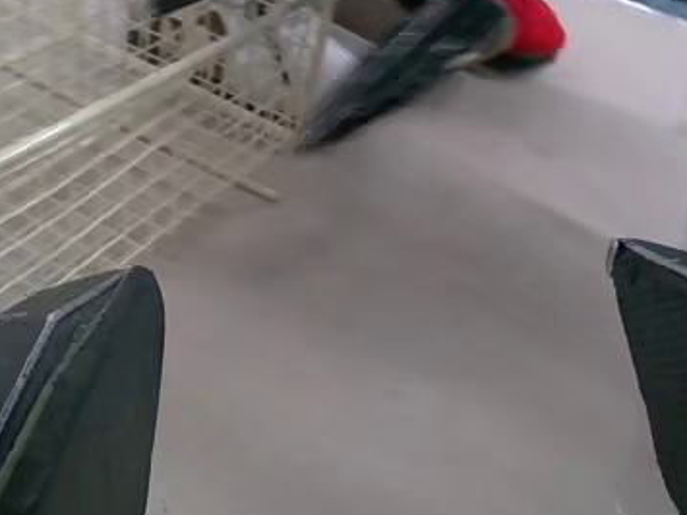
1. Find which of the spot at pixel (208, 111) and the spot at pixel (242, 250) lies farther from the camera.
spot at pixel (208, 111)
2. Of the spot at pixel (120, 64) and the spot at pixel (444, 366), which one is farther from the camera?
spot at pixel (120, 64)
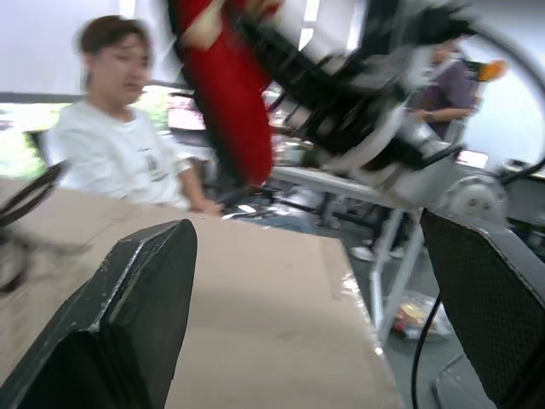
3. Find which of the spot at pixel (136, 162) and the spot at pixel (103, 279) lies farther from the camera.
spot at pixel (136, 162)
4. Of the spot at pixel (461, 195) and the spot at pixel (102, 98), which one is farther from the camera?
spot at pixel (102, 98)
